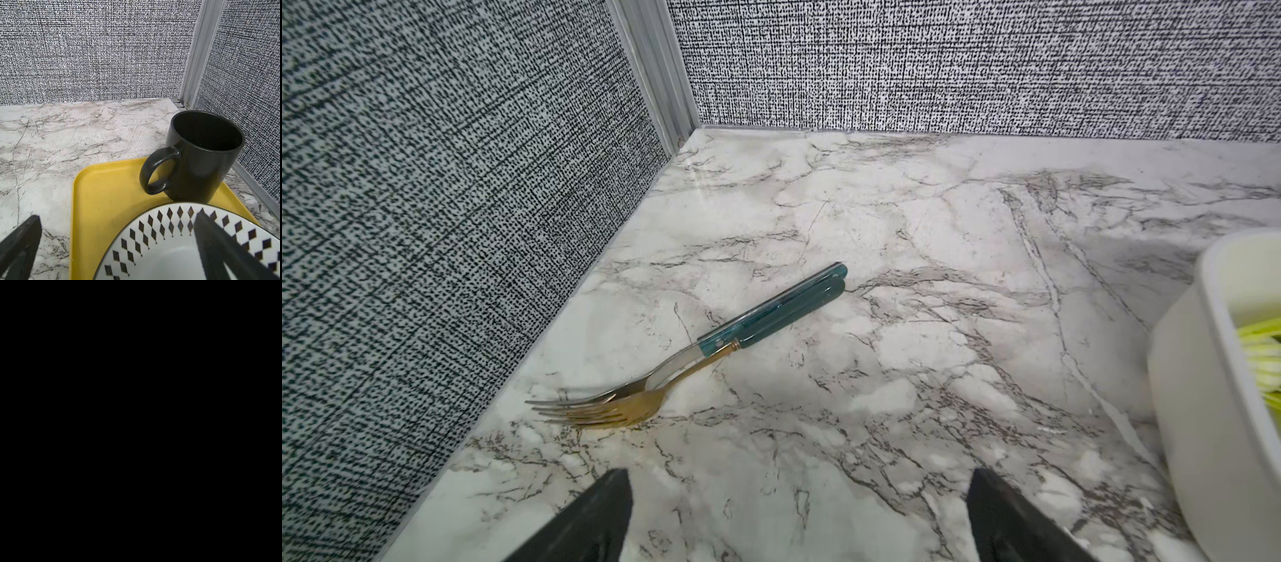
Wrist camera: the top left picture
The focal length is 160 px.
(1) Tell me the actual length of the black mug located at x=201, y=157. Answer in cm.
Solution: Around 12.6 cm, longest side.
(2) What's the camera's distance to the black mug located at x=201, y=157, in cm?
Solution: I'd say 16.8 cm.
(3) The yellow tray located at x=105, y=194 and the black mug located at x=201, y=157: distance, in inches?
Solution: 5.3 in
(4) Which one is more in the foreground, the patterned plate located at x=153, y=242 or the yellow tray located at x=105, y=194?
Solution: I'd say the patterned plate.
